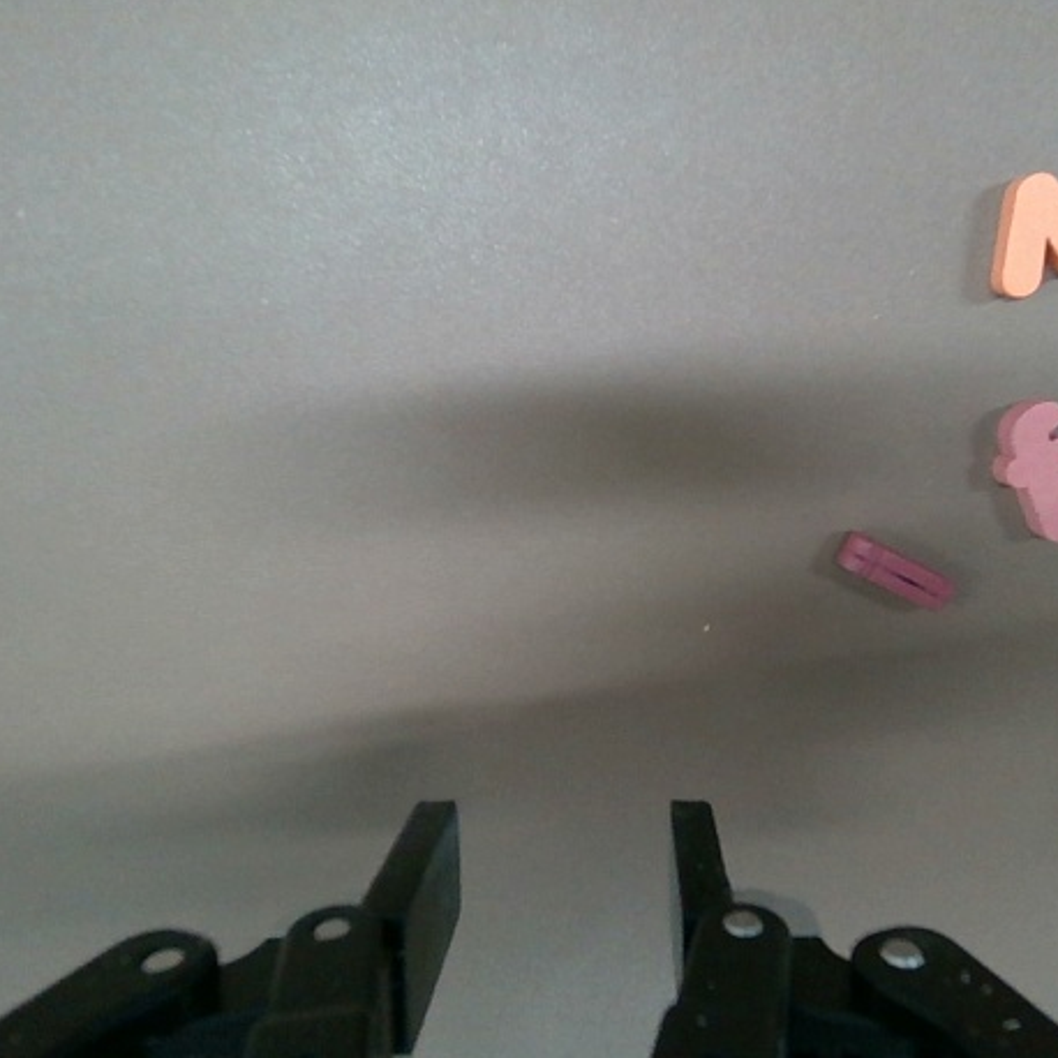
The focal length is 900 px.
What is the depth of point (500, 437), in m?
0.201
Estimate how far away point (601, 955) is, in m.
0.234
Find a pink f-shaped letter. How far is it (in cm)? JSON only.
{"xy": [1033, 458], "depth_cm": 20.0}
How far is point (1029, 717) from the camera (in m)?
0.224
